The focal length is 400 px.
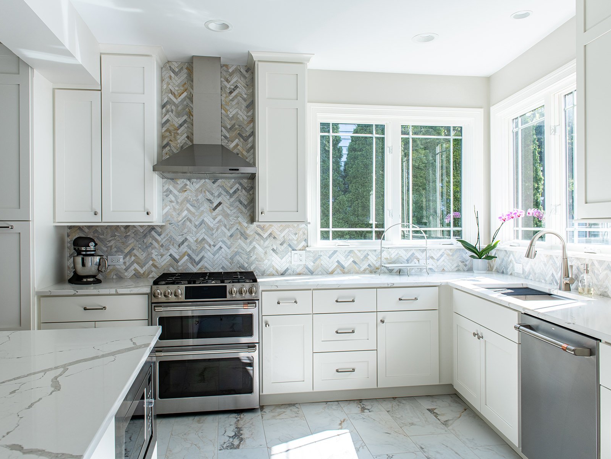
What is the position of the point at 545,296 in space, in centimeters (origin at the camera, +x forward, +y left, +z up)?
(252, -149, -41)

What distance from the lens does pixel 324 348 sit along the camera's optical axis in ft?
9.59

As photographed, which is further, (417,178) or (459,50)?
(417,178)

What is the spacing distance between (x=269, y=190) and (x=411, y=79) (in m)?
1.68

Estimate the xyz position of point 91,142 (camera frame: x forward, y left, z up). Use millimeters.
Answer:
(2856, 1571, 638)

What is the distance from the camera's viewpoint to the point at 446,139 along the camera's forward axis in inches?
148

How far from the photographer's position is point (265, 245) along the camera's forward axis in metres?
3.39

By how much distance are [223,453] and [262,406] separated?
2.06ft

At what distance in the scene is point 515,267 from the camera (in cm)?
329

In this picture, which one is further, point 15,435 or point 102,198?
point 102,198

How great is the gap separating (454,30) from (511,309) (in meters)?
1.88

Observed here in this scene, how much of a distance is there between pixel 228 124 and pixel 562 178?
8.39ft

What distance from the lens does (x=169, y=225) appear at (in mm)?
3265

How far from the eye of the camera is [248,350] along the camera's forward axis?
2788mm

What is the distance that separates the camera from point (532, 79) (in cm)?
308

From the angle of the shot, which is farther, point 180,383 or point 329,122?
point 329,122

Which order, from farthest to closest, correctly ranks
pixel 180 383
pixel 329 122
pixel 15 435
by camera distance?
pixel 329 122 > pixel 180 383 > pixel 15 435

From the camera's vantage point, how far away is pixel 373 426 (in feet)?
8.58

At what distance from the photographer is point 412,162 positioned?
3695 mm

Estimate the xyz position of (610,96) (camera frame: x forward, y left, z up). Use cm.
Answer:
(190, -142, 62)

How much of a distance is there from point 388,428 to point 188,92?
2.94m

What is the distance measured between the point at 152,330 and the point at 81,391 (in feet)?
1.93

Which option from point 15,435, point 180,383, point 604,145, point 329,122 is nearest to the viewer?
point 15,435
